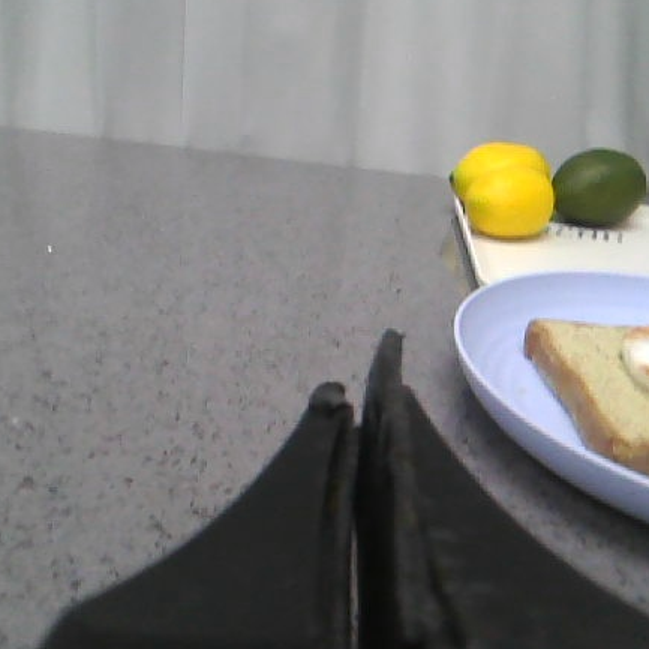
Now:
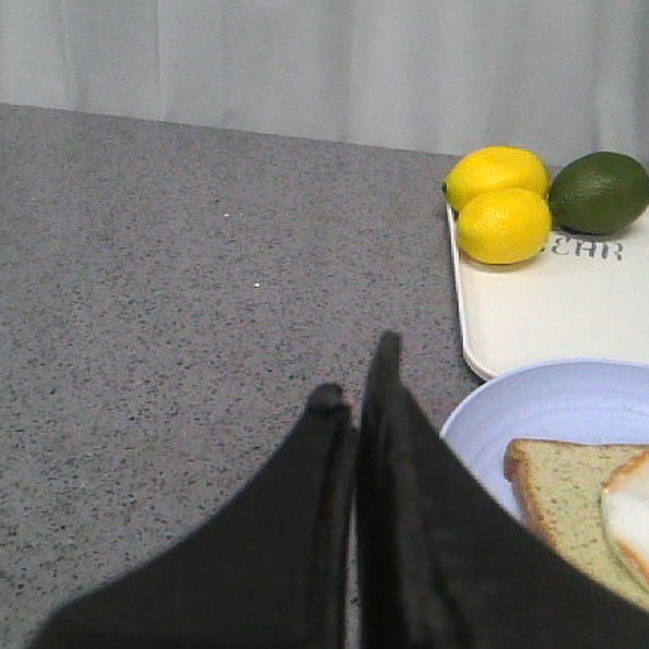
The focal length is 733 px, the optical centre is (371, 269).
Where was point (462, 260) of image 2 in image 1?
[473, 234]
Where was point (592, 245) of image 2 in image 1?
[593, 232]
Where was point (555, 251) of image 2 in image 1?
[559, 235]
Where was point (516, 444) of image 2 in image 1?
[536, 322]
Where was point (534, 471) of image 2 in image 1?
[555, 336]
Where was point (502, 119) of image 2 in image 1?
hidden
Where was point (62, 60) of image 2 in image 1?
[93, 87]
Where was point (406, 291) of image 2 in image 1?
[420, 250]
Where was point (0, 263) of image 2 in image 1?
[32, 216]
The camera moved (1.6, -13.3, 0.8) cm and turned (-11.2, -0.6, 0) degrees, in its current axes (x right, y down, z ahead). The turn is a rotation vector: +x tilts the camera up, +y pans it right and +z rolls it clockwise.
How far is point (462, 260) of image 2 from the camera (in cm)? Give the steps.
In image 1: (473, 234)
Lens distortion: small
Without the rotation = (473, 234) rotated by (11.2, 0.6, 0) degrees = (484, 87)
Shift in y = 87 − 260 = -173 px
Pixels from centre = 87 − 269 = -182 px
Depth = (focal length × move down − pixels from centre × move ahead) / shift = (733 × (-13.3) − (-182) × 0.8) / (-173) = (-9748.9 − (-145.6)) / (-173) = -9603.3 / (-173) = 55.5 cm
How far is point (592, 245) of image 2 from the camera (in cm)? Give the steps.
In image 1: (593, 232)
Lens distortion: small
Without the rotation = (593, 232) rotated by (11.2, 0.6, 0) degrees = (608, 85)
Shift in y = 85 − 245 = -160 px
Pixels from centre = 85 − 269 = -184 px
Depth = (focal length × move down − pixels from centre × move ahead) / shift = (733 × (-13.3) − (-184) × 0.8) / (-160) = (-9748.9 − (-147.2)) / (-160) = -9601.7 / (-160) = 60.0 cm
